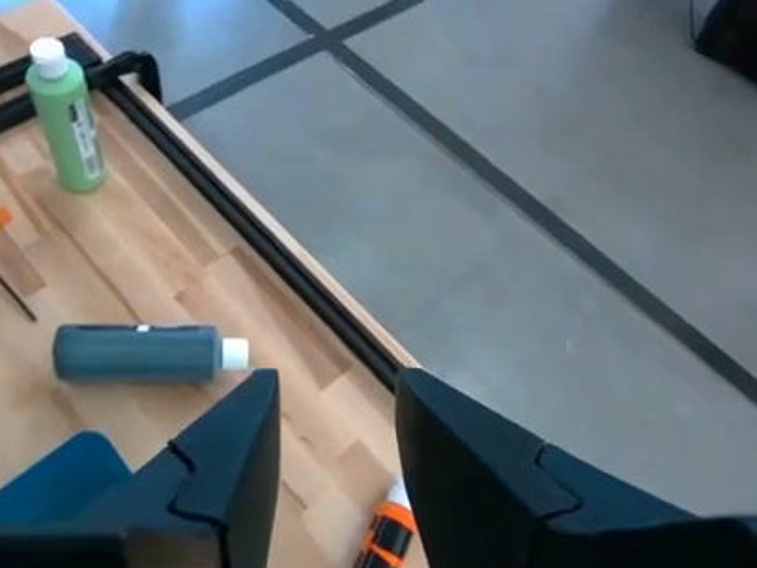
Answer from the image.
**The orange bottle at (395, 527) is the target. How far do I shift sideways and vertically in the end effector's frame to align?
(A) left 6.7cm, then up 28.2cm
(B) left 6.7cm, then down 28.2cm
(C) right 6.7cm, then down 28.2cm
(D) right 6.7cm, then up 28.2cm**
C

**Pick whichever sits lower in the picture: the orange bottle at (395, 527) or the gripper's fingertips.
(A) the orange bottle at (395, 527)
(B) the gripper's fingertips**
A

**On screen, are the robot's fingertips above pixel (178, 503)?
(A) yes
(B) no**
A

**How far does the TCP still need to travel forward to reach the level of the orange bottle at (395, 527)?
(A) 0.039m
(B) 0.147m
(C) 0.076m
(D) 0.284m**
D

